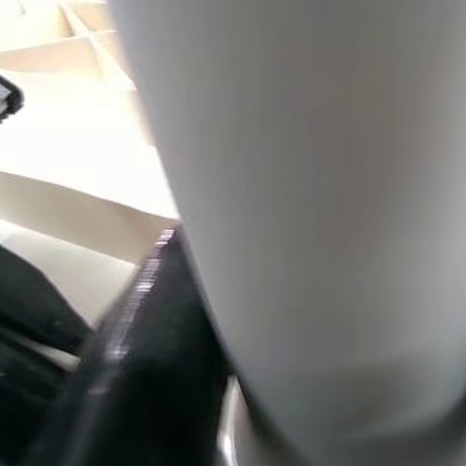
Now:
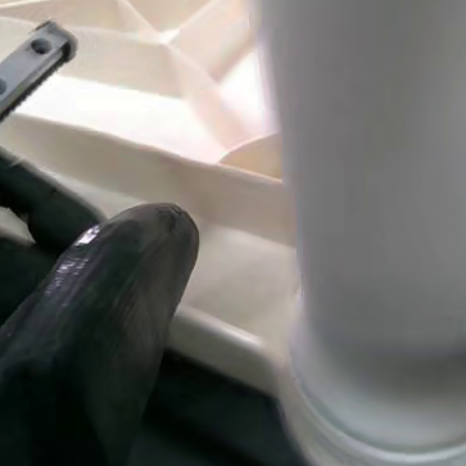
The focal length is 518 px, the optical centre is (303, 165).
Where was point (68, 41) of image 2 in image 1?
[13, 93]
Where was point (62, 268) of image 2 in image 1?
on the gripper
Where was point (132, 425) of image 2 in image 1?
on the gripper
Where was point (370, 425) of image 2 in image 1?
out of view
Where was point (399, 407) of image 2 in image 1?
out of view
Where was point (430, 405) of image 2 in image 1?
out of view
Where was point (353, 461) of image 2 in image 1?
out of view
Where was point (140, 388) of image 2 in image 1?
on the gripper
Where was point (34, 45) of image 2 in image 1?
out of view
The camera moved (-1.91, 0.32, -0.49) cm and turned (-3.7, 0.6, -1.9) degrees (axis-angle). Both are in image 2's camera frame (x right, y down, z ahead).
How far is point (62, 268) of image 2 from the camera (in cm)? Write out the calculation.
Same point in image 1: it moves with the camera, so can't triangulate
Estimated depth ≈ 6.8 cm
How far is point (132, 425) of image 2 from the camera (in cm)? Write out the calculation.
Same point in image 1: it moves with the camera, so can't triangulate
Estimated depth ≈ 6.9 cm
